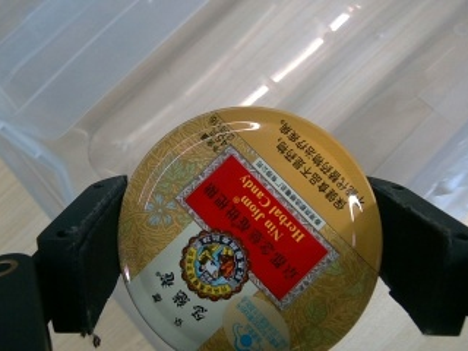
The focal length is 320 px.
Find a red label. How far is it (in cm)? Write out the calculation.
Pixel: (234, 205)
Edge pixels: (207, 179), (304, 276)
Size in pixels = √((304 - 207)² + (276 - 179)²) = 137 px
True size ≈ 3.4 cm
Depth = focal length · true size / size in pixels = 320 · 3.4 / 137 = 7.9 cm
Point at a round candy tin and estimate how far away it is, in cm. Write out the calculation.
Pixel: (250, 234)
Edge pixels: (120, 228), (379, 228)
Size in pixels = 379 - 120 = 259 px
True size ≈ 6.6 cm
Depth = focal length · true size / size in pixels = 320 · 6.6 / 259 = 8.2 cm
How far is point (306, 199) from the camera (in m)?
0.079
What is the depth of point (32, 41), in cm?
27.7
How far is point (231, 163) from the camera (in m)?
0.081
